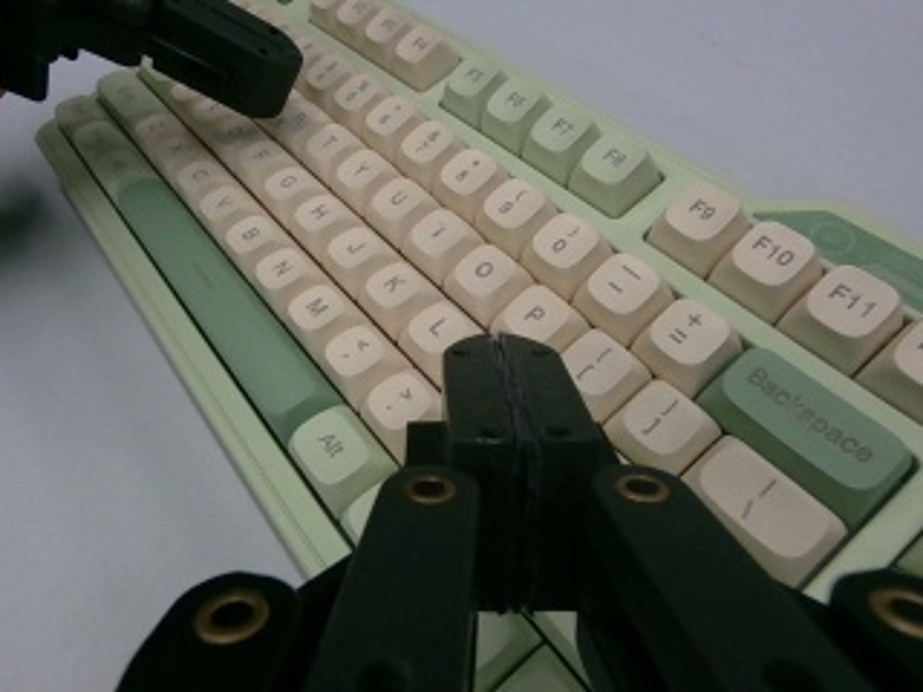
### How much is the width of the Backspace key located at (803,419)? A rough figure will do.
2 centimetres

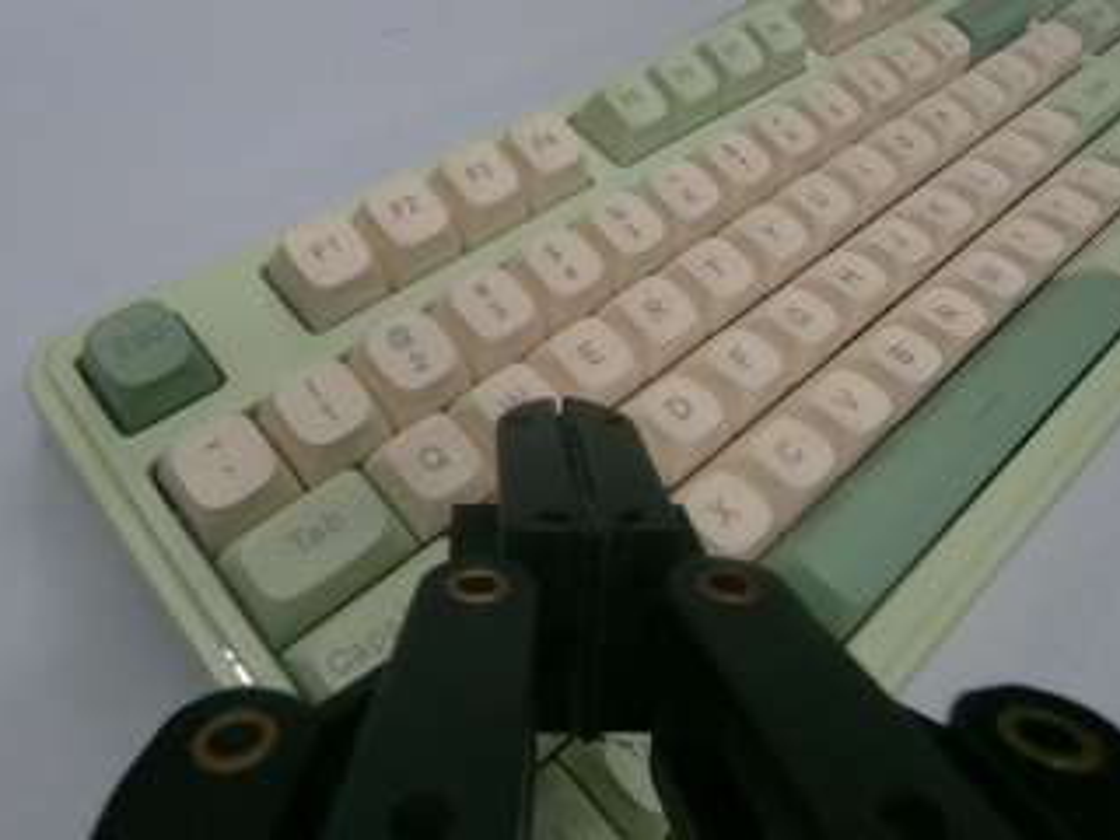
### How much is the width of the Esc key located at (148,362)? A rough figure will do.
2 centimetres

